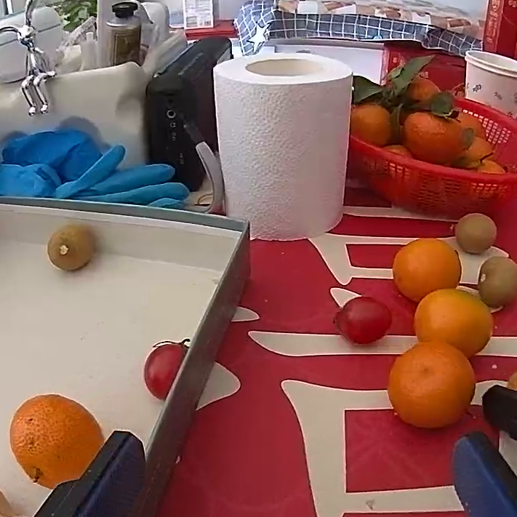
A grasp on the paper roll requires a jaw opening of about 7 cm.
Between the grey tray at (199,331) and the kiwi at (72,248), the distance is 11 cm.
